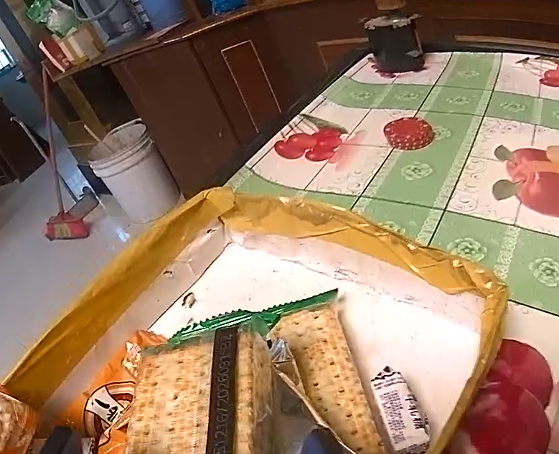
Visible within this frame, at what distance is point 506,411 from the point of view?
159 mm

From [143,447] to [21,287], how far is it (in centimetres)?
213.9

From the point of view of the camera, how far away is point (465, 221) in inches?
10.01

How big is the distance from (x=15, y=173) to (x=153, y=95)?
2.41m

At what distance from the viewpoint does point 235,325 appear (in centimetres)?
15.4

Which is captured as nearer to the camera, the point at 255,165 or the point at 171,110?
the point at 255,165

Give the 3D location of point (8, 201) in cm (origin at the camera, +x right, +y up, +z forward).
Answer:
(-206.2, 28.6, 297.4)

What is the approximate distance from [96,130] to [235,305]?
197.3cm

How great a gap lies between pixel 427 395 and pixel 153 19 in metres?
1.56

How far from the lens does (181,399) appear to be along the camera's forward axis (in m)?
0.13

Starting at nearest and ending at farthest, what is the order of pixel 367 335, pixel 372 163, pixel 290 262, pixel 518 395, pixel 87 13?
pixel 518 395
pixel 367 335
pixel 290 262
pixel 372 163
pixel 87 13

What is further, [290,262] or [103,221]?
[103,221]

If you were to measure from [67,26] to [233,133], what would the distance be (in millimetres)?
873

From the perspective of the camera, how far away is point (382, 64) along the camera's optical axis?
1.531ft

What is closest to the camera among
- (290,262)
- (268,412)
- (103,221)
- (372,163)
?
(268,412)

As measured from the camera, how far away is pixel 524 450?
14.3cm

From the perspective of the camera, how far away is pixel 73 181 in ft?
7.87

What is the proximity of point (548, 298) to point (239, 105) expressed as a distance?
132.5cm

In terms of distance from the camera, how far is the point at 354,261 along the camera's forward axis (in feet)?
0.74

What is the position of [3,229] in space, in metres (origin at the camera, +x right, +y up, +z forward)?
(-1.823, 0.057, 2.563)

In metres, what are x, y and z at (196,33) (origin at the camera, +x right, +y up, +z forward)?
(-0.222, 0.604, 1.253)

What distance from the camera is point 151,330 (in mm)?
250
